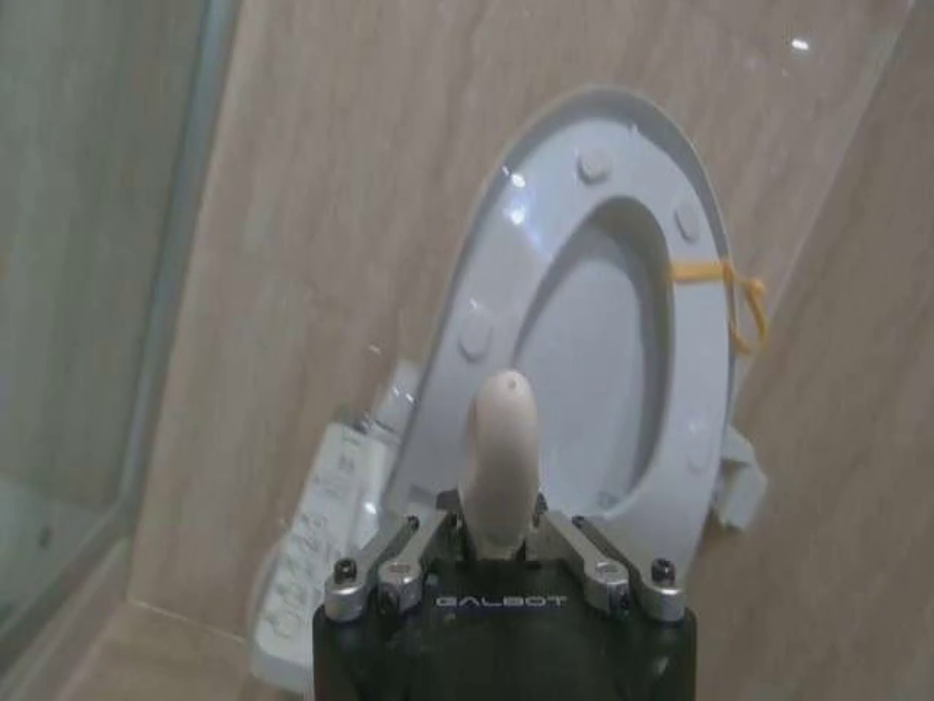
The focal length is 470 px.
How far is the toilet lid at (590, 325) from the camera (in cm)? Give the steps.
Real span ≈ 34.8 cm
Edges: (452, 283), (730, 368)
Apparent span = √((730 - 452)² + (368 - 283)²) = 291 px
Depth = focal length · real span / apparent span = 470 · 34.8 / 291 = 56.2 cm
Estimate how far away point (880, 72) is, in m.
0.847
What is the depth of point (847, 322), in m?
0.787
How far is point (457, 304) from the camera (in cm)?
51.4
